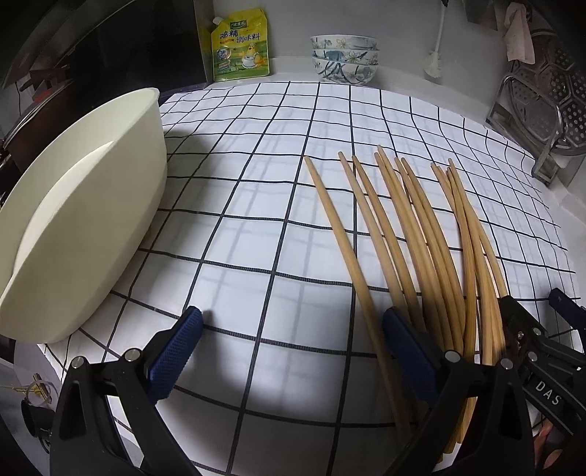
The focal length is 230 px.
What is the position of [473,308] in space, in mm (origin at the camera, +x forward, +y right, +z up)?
(108, 118, -41)

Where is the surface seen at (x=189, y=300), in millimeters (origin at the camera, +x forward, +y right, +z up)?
(119, -61, -32)

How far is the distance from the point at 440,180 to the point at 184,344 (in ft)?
0.78

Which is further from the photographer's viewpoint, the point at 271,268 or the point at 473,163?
the point at 473,163

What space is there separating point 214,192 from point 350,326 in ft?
0.46

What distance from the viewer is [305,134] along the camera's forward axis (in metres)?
0.21

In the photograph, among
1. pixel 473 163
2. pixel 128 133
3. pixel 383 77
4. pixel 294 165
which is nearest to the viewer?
pixel 128 133

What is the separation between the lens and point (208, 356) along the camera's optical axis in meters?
0.10

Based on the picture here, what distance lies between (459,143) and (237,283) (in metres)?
0.34

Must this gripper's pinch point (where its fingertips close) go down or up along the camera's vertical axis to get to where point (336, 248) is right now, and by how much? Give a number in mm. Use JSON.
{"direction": "up", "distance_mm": 33}

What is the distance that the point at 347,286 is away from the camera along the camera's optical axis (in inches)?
4.89

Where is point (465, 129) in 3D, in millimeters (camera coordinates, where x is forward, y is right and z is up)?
(236, 268, 181)

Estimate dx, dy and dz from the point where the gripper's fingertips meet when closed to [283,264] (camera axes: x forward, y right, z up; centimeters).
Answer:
(0.2, -0.5, 2.4)

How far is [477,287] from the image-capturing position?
12.0 centimetres

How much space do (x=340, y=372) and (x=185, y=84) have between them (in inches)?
21.97

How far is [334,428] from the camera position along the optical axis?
8.1 cm

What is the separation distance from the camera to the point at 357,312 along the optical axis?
11.6 cm

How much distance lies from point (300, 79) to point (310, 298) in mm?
424

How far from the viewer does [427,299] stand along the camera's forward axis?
0.11 meters

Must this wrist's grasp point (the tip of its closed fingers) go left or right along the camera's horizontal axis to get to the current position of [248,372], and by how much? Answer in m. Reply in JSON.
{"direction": "left", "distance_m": 0.022}

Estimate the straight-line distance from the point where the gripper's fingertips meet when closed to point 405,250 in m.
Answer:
0.08

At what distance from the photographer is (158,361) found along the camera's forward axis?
64mm

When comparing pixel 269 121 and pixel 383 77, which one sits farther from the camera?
pixel 383 77

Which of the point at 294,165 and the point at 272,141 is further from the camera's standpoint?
the point at 272,141

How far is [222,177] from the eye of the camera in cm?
17.9

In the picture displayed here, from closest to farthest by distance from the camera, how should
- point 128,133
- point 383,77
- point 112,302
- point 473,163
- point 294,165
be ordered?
point 128,133, point 112,302, point 294,165, point 473,163, point 383,77

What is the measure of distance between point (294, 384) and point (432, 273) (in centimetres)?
10.5
